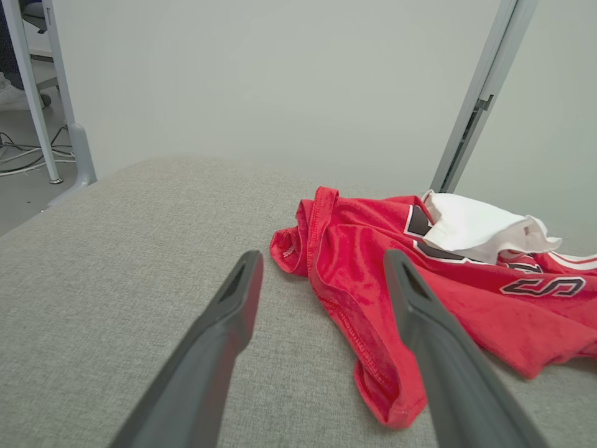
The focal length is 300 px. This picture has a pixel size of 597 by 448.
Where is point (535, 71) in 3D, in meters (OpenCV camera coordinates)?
(0.523, -0.342, 0.623)

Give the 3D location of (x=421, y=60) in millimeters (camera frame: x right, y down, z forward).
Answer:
(274, -365, 661)

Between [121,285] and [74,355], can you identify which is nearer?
[74,355]

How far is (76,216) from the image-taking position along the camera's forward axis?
319 mm

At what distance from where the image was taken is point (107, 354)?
0.620 ft

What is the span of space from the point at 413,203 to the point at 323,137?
53.7 centimetres

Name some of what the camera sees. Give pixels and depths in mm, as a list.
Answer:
- shoe (4, 98): 1613 mm

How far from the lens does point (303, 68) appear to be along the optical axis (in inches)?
28.36

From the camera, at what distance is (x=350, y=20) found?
2.142ft

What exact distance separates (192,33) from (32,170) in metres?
0.912

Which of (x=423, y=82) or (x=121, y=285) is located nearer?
(x=121, y=285)

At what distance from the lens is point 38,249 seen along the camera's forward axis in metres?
0.270

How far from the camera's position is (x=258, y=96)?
771mm

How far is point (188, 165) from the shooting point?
460 millimetres

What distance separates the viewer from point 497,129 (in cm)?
69.8

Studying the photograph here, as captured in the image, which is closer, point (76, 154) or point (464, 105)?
point (464, 105)

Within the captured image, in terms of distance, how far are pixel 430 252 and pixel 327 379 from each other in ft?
0.428

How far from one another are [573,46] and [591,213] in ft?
1.454
